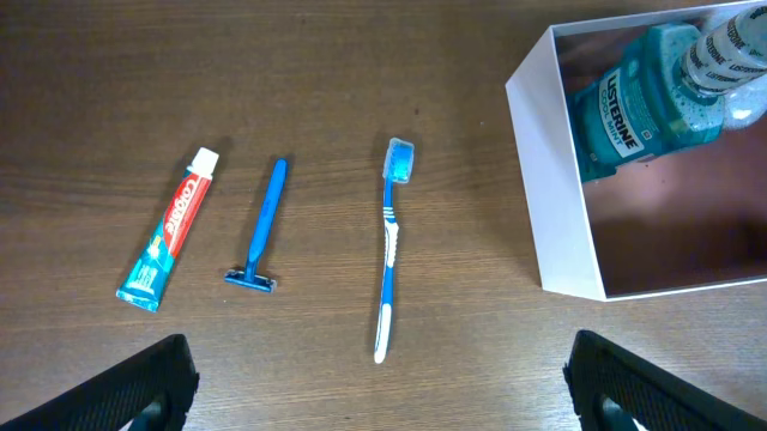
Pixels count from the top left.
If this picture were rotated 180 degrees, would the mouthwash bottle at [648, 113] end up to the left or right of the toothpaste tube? left
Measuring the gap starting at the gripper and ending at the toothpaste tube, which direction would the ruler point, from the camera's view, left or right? left
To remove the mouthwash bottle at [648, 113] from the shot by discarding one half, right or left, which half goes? right
